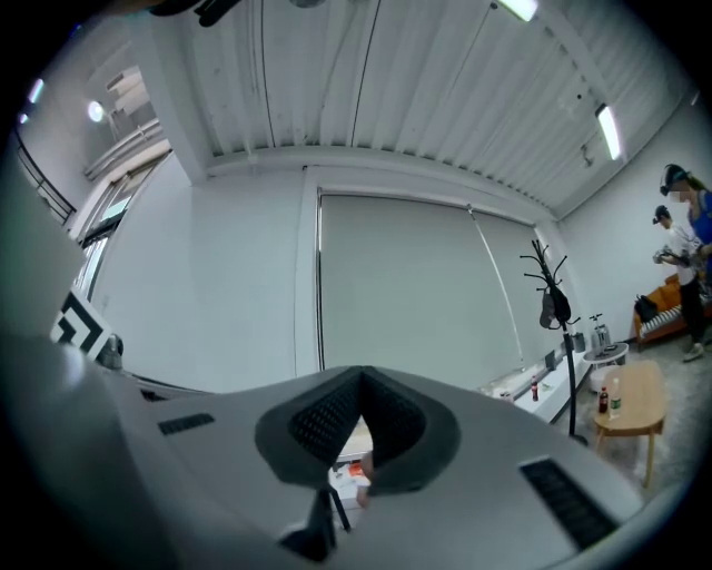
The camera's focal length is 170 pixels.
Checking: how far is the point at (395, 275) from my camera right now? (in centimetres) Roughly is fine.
Roughly 118 cm.
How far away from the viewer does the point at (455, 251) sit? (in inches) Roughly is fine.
Roughly 54 in.
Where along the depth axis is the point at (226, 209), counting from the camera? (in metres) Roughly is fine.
Roughly 1.01 m.
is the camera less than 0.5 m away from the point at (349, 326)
No.
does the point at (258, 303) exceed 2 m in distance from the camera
No.
